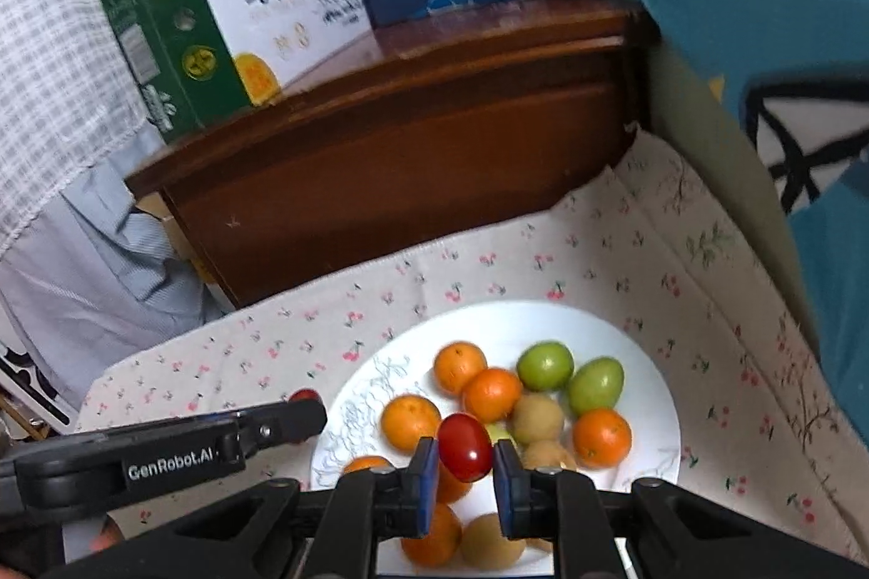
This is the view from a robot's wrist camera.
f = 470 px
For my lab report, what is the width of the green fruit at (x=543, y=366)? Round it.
About 3 centimeters.

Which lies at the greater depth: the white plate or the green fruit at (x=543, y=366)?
The white plate, by depth.

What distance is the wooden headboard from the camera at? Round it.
Depth: 34 centimeters.

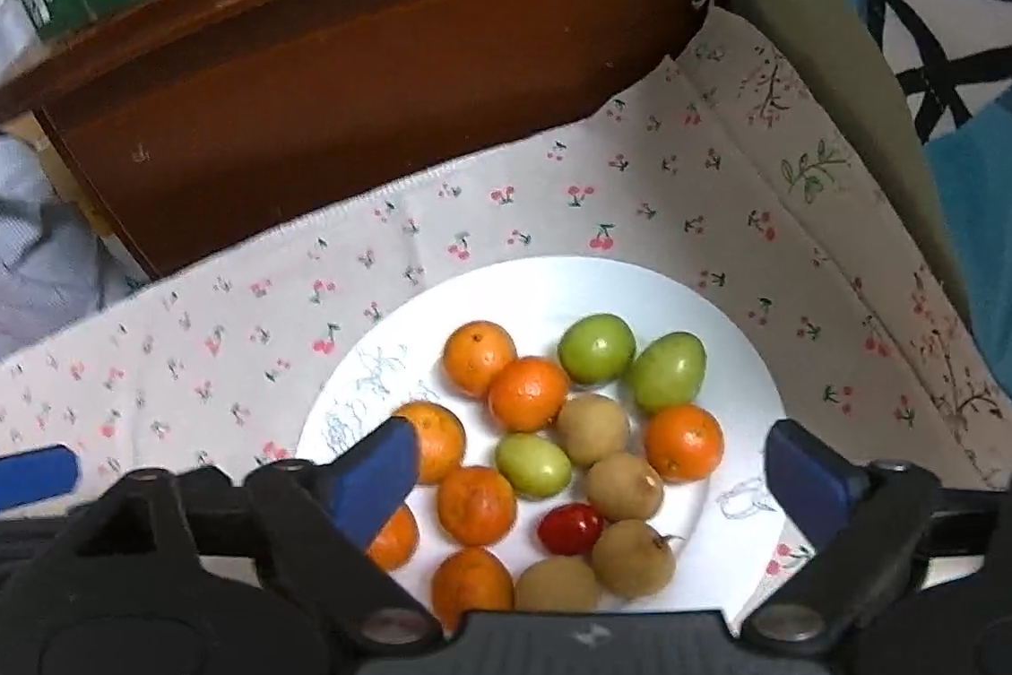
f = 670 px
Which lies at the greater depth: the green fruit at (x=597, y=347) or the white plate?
The green fruit, by depth.

